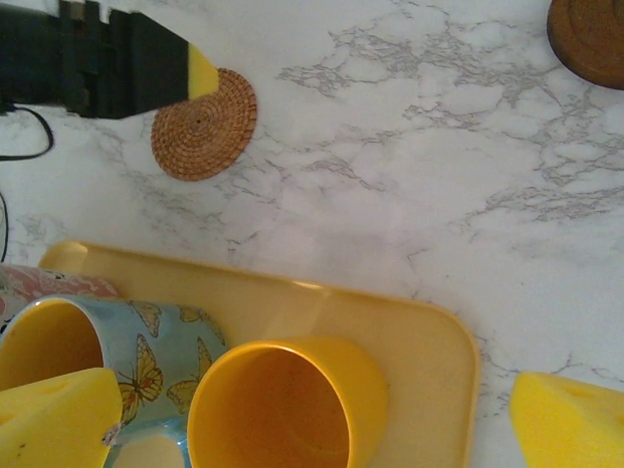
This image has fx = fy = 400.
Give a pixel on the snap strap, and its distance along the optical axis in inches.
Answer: snap strap not visible
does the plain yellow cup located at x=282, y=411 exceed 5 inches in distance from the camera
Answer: yes
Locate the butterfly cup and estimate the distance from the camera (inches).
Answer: x=122, y=345, 7.8 inches
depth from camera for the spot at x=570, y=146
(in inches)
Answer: 9.7
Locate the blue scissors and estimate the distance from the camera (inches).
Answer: blue scissors not found
